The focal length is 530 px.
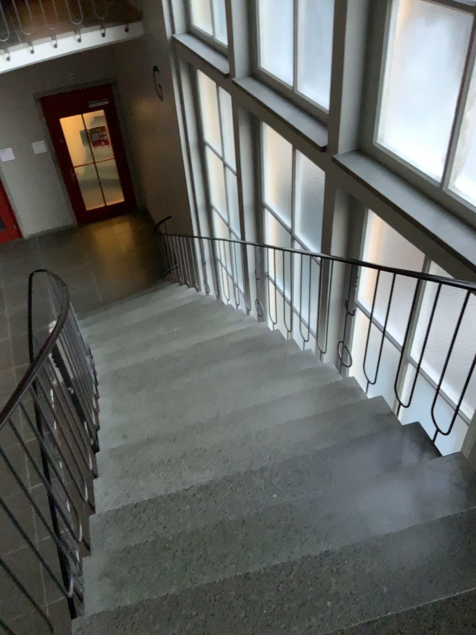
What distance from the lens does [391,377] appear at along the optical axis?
2.89 meters

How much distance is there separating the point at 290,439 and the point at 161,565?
1.01 metres

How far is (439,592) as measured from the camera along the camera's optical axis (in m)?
1.65

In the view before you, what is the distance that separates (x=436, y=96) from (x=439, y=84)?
0.06 meters

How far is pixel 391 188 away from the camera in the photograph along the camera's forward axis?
2.98m

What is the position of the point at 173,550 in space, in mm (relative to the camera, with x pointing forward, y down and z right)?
(2035, 923, -244)

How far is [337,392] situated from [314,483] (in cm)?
105

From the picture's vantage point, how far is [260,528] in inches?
82.0

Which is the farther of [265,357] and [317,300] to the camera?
[265,357]

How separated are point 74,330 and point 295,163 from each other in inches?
105

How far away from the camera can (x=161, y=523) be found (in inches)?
87.2

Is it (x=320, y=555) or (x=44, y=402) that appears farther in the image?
(x=44, y=402)

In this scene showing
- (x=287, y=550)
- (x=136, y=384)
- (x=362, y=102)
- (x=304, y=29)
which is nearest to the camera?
(x=287, y=550)

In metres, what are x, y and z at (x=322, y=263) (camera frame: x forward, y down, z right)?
(3.59, -0.32, 0.58)

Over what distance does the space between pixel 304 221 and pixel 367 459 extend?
2661 millimetres

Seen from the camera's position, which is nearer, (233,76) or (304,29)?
(304,29)

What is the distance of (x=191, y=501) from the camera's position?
235 centimetres

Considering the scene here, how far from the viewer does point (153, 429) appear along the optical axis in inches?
124

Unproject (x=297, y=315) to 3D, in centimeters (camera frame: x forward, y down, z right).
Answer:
(453, 4, 52)

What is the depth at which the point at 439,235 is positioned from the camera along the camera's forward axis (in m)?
2.57

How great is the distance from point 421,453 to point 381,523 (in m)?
0.53

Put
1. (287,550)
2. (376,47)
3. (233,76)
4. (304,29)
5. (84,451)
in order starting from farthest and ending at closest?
1. (233,76)
2. (304,29)
3. (376,47)
4. (84,451)
5. (287,550)

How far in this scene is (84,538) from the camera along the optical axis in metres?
2.09
